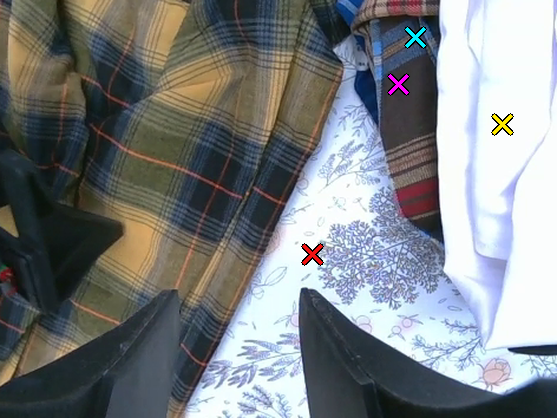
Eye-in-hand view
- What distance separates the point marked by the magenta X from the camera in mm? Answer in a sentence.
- I'd say 263 mm.
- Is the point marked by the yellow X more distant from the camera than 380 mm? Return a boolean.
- false
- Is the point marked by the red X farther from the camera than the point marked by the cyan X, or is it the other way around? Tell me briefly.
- Probably the point marked by the red X.
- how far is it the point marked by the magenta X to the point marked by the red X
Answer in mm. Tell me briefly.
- Just about 132 mm.
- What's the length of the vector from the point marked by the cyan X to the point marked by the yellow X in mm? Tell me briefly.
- Looks like 83 mm.
